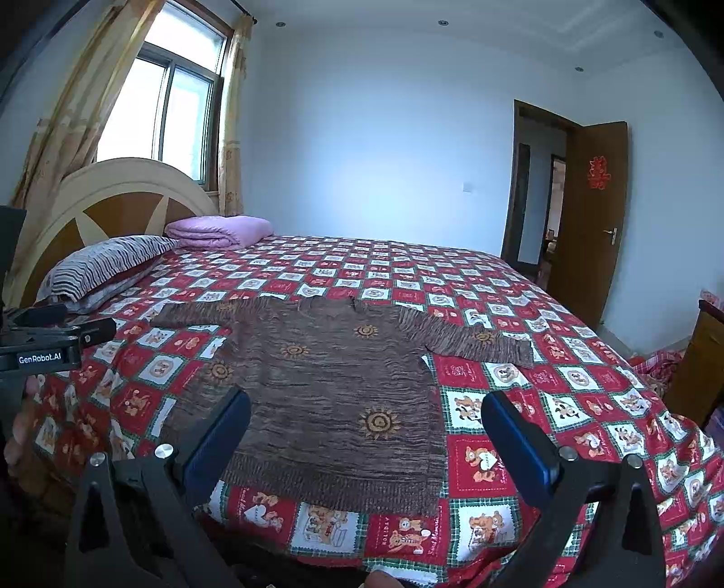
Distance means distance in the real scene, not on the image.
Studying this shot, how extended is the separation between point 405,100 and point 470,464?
2654 millimetres

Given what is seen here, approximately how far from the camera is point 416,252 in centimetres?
142.3

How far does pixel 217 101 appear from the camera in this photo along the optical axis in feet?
4.775

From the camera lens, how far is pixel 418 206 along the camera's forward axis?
7.642 ft

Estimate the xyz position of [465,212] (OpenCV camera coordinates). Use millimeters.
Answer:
(935, -908, 2325)

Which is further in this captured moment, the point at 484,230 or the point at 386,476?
the point at 484,230

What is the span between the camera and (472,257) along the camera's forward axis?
1.365 meters

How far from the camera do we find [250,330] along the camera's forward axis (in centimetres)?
54.4

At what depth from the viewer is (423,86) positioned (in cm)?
186.2

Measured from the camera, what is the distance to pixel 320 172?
2.233 meters

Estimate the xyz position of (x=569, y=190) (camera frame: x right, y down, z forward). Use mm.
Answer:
(2248, -1324, 2211)

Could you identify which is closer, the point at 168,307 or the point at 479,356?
the point at 479,356

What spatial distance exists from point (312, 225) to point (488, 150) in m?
1.800

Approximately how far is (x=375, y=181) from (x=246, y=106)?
147.4 cm

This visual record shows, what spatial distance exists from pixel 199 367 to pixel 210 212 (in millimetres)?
1669

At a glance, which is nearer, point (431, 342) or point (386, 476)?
point (386, 476)

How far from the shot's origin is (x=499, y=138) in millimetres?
2004
